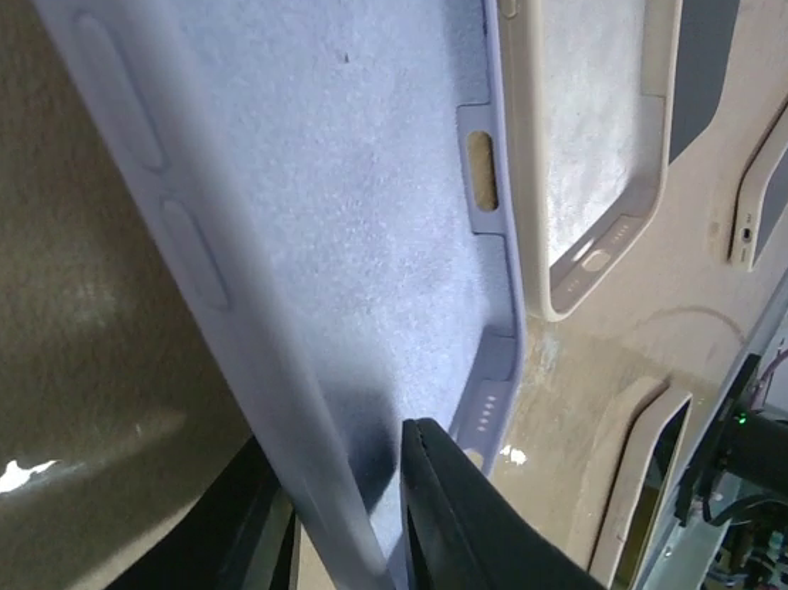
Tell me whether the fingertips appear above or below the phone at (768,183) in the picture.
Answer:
below
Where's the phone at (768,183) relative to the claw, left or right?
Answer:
right
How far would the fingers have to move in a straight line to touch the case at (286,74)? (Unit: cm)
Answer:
approximately 6.3 cm
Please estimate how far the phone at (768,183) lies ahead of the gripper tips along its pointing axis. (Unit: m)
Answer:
approximately 0.231 m
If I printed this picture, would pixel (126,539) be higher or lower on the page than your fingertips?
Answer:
lower
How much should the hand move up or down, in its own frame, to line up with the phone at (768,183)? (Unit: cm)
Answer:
down: 2.8 cm
